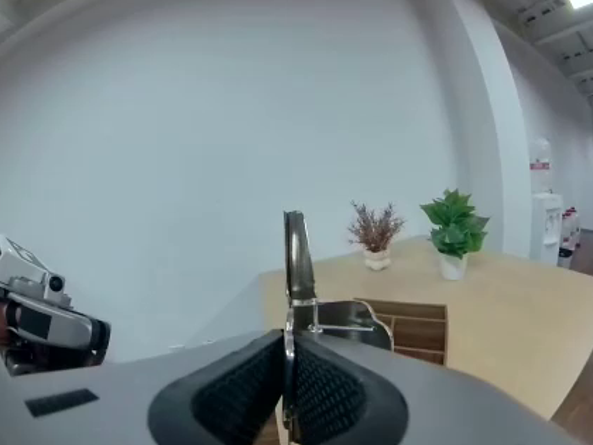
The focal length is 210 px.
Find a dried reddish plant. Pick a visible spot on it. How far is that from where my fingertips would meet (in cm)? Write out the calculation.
Where the fingertips would meet: at (276, 325), depth ≈ 10.7 cm
Dried reddish plant: at (372, 229), depth ≈ 79.9 cm
Ahead = object depth − fingertip depth = 79.9 − 10.7 = 69.2 cm
Right of the fingertips ≈ 32.8 cm
Down from the fingertips ≈ -3.6 cm
Straight-line distance = √(ahead² + right² + down²) = √(69.2² + 32.8² + (-3.6)²) = 76.7 cm
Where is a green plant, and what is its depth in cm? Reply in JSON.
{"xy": [459, 232], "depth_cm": 54.3}
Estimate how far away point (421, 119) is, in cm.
108.9
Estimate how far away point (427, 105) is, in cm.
108.7
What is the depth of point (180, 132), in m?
0.883
